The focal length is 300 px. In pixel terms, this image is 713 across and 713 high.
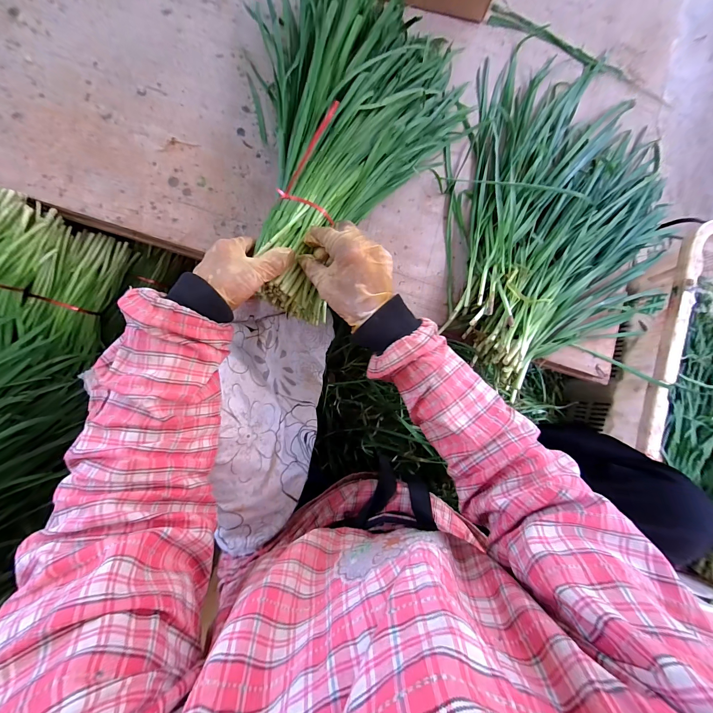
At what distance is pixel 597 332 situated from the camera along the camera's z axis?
1.469ft

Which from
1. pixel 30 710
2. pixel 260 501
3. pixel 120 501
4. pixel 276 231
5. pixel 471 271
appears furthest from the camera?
pixel 471 271

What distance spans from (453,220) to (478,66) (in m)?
0.268

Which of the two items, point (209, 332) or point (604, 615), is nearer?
point (604, 615)

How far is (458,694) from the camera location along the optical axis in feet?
0.360

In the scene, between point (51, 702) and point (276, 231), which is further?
point (276, 231)

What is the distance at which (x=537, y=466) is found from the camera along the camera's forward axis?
0.845 ft

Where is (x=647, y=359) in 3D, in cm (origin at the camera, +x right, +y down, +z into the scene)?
(52.6, 0.5, 54.1)

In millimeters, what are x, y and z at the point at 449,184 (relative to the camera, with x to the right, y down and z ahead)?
(139, -259, 451)

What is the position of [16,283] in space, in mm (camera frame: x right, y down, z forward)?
(-436, -94, 384)

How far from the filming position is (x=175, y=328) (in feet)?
0.862

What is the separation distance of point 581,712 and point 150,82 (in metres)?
0.737

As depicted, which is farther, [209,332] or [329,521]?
[329,521]

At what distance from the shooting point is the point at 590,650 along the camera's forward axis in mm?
169

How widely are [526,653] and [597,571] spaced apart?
0.223ft

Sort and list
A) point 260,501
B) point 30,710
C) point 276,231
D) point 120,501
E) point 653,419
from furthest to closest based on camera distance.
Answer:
point 653,419, point 260,501, point 276,231, point 120,501, point 30,710

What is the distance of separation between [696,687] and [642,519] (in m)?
0.340

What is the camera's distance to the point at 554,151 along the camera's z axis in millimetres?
467

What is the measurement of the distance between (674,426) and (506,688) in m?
0.724

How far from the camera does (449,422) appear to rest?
0.281 m

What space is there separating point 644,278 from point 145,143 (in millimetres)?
909

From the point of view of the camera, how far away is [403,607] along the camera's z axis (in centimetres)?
16.1

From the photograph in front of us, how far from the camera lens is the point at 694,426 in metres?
0.590
